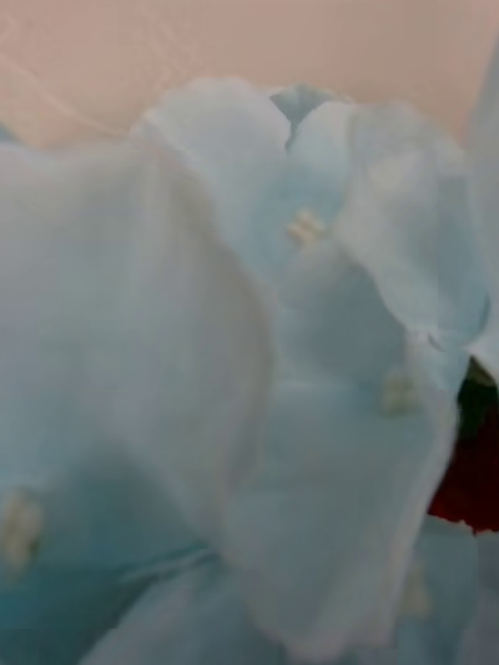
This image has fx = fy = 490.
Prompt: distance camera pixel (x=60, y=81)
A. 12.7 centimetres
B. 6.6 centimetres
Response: A

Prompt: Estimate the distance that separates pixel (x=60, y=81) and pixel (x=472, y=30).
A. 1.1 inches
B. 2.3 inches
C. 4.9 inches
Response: C

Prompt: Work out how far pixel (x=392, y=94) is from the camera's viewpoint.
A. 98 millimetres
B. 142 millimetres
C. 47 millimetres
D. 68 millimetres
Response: B

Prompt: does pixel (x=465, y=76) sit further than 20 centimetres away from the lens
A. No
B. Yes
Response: A

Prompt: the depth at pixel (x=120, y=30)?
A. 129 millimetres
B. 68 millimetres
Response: A

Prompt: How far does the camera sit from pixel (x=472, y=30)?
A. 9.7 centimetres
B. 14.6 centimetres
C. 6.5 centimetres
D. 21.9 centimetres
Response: B

